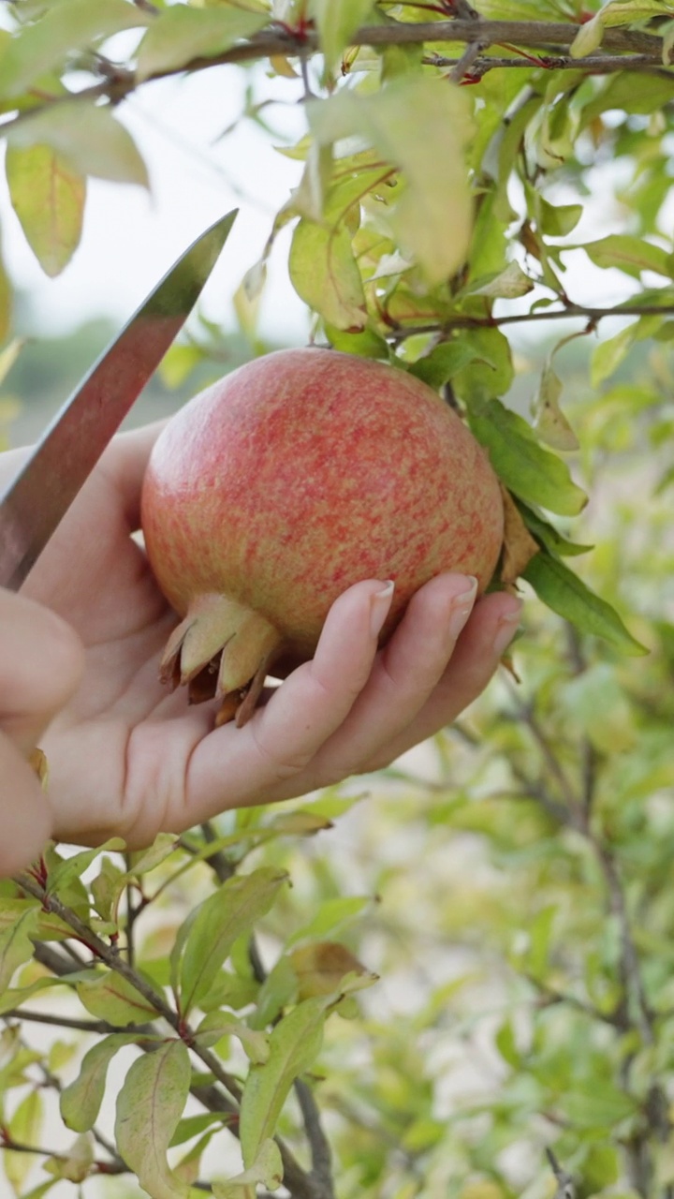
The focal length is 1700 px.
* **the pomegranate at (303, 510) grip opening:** 84 mm
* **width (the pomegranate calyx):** 32 mm
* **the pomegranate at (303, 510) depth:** 409 mm
